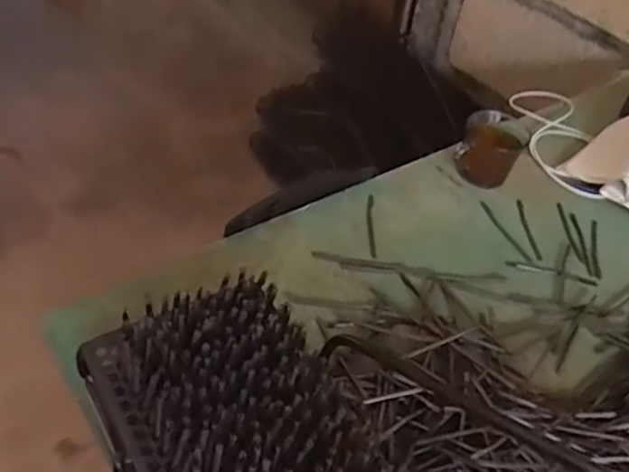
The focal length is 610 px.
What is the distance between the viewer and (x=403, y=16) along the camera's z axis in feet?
4.53

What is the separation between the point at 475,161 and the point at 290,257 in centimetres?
26.6

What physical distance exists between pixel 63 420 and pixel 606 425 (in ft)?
2.94

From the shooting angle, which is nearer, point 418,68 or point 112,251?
point 112,251

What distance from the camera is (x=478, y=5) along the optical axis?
4.668ft

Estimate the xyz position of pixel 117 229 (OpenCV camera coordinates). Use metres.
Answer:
(-0.440, -0.015, 1.368)

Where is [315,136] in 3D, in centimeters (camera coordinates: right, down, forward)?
(0.4, -27.4, 169.2)

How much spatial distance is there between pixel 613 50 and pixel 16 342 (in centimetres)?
133.4

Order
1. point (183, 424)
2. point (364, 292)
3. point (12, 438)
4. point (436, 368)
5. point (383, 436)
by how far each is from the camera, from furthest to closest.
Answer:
point (12, 438) → point (364, 292) → point (436, 368) → point (383, 436) → point (183, 424)

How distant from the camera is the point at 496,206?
0.73 metres

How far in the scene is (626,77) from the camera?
961mm

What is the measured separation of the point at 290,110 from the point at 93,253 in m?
0.63

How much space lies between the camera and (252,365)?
0.40 metres

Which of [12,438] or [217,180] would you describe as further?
[217,180]

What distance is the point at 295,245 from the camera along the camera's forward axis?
0.65 metres

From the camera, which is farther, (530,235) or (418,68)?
(418,68)

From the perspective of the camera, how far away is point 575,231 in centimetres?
72.0

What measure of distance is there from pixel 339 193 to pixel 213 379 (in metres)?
0.36

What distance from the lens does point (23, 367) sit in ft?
4.05

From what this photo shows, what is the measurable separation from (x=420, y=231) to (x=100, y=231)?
90.8 cm

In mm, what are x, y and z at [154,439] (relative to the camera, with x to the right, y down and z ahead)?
(-101, 129, 386)

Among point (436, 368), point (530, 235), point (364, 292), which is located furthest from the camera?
point (530, 235)

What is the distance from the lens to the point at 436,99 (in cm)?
163.3
